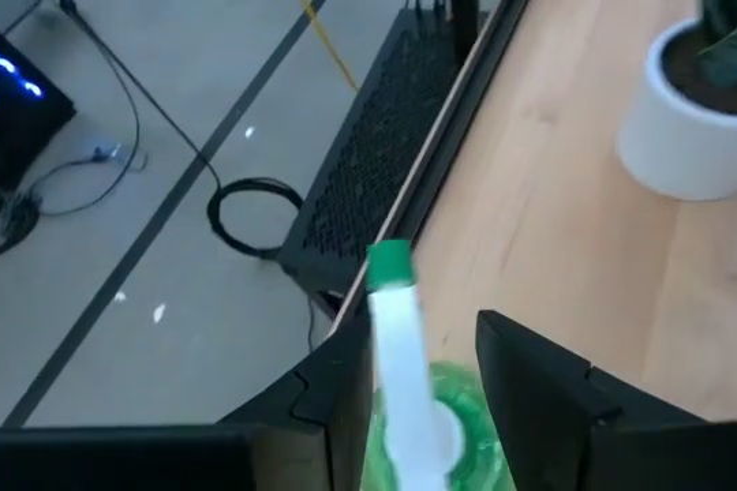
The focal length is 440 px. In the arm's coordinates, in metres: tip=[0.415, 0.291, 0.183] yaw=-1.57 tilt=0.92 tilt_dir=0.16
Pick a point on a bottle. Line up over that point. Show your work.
Bottle: pixel (426, 418)
Going straight down, the gripper lands at: (429, 350)
Error right in the picture ≈ -0.003 m
Error up in the picture ≈ -0.016 m
Picture right, in the arm's axes = (cos(yaw), sin(yaw)) = (cos(-1.57), sin(-1.57)) = (0.001, -1.000)
Picture up, in the arm's axes = (-sin(yaw), cos(yaw)) = (1.000, 0.001)
Move = error right × picture right + error up × picture up = -0.003 × (0.001, -1.000) + (-0.016) × (1.000, 0.001) = (-0.016, 0.003) m
Goal = tip + move = (0.415, 0.291) + (-0.016, 0.003) = (0.399, 0.294) m
Length of the move = √((-0.016)² + 0.003²) = 0.016 m
Lined up already (within 0.02 m)? 0.016 < 0.02, so yes
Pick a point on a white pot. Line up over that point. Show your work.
White pot: pixel (684, 123)
Going straight down, the gripper lands at: (429, 350)
Error right in the picture ≈ 0.147 m
Error up in the picture ≈ 0.155 m
Picture right, in the arm's axes = (cos(yaw), sin(yaw)) = (cos(-1.57), sin(-1.57)) = (0.001, -1.000)
Picture up, in the arm's axes = (-sin(yaw), cos(yaw)) = (1.000, 0.001)
Move = error right × picture right + error up × picture up = 0.147 × (0.001, -1.000) + 0.155 × (1.000, 0.001) = (0.155, -0.147) m
Goal = tip + move = (0.415, 0.291) + (0.155, -0.147) = (0.570, 0.144) m
Length of the move = √(0.155² + (-0.147)²) = 0.214 m
Lined up already (within 0.02 m)? 0.214 ≥ 0.02, so no
